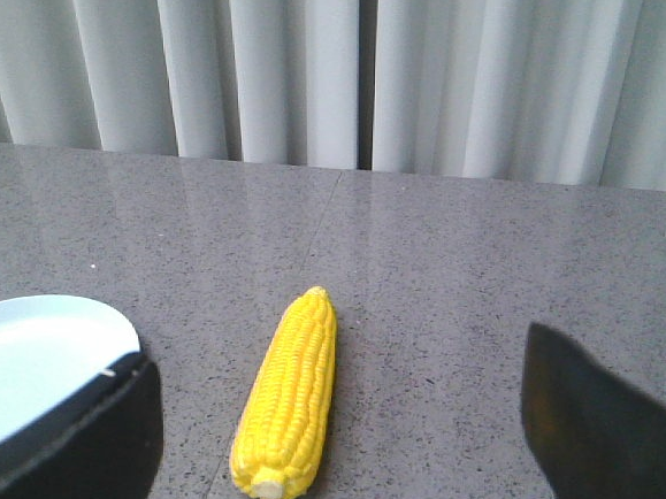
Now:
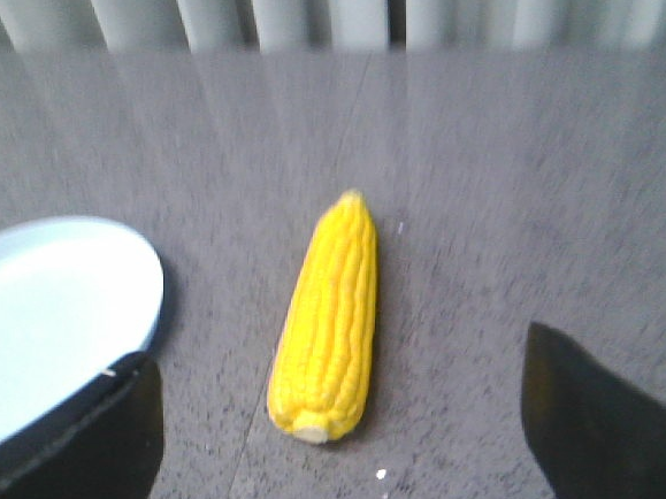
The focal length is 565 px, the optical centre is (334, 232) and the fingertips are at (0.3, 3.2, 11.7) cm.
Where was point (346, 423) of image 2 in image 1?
[300, 482]
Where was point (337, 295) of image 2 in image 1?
[300, 368]
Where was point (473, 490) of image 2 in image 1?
out of view
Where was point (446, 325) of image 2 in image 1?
[394, 409]
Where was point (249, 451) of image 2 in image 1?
out of view
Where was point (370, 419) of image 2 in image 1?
[321, 487]
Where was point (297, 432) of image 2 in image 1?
[255, 488]
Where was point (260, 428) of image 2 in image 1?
[218, 493]
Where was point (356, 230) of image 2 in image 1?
[319, 315]
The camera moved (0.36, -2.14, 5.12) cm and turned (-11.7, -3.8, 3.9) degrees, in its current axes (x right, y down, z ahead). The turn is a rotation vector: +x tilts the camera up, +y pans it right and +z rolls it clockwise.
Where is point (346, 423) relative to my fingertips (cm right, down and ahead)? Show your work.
Same point in image 1: (300, 482)
Lens distortion: small
Corrected for the turn = (300, 482) rotated by (11.7, 3.8, -3.9) degrees = (351, 354)
Disparity in y = 354 − 423 = -69 px
Pixels from centre = 354 − 232 = 122 px
Depth = (focal length × move down − pixels from centre × move ahead) ÷ disparity = (565 × (-2.14) − 122 × 5.12) ÷ (-69) = (-1209.1 − 624.64) ÷ (-69) = -1833.74 ÷ (-69) = 26.6 cm
Right of the camera = (x − centre x) × depth ÷ focal length = (346 − 334) × 26.6 ÷ 565 = 0.6 cm
Down from the camera = (y − centre y) × depth ÷ focal length = (423 − 232) × 26.6 ÷ 565 = 9.0 cm
From the fingertips = (right, down, depth) − fingertips = (0.6, 9.0, 26.6) − (0.3, 3.2, 11.7) = (0.3, 5.8, 14.9) cm
Is that point where the fingertips would close? no
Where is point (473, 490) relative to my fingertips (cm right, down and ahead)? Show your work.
Same point in image 1: out of view, so can't triangulate
Depth by eye ≈ 27.4 cm
Right of the camera = (x − centre x) × depth ÷ focal length = (473 − 334) × 27.4 ÷ 565 = 6.7 cm
Down from the camera = (y − centre y) × depth ÷ focal length = (490 − 232) × 27.4 ÷ 565 = 12.5 cm
From the fingertips = (right, down, depth) − fingertips = (6.7, 12.5, 27.4) − (0.3, 3.2, 11.7) = (6.4, 9.3, 15.7) cm
Is that point where the fingertips would close? no
